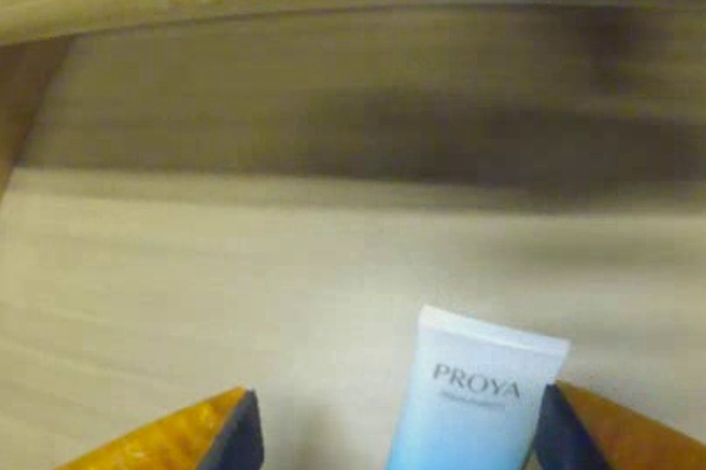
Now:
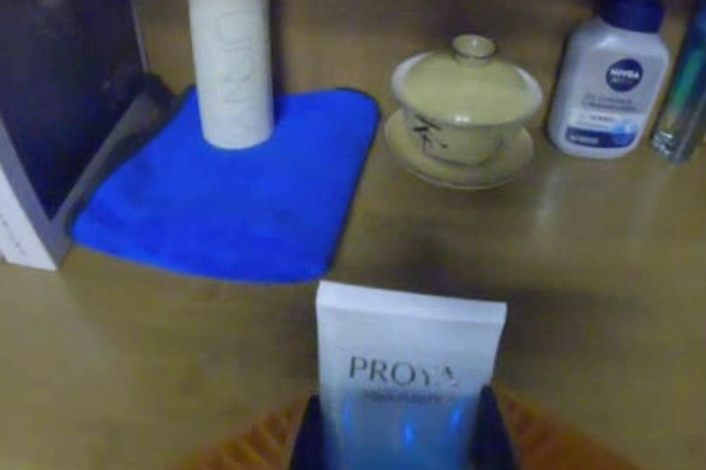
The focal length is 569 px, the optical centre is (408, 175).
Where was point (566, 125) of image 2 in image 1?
out of view
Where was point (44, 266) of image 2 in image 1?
out of view
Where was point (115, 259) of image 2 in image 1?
out of view
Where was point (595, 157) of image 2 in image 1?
out of view
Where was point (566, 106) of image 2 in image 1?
out of view
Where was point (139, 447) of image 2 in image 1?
out of view
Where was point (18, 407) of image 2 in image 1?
out of view
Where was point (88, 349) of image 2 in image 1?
out of view
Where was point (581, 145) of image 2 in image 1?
out of view
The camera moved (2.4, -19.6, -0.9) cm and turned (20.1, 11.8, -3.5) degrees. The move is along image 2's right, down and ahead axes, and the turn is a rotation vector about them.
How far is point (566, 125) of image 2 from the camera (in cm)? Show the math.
Match in image 1: out of view, so can't triangulate
Estimated depth ≈ 33.4 cm
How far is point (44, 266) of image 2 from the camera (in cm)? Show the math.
Match in image 1: out of view, so can't triangulate
Estimated depth ≈ 24.2 cm
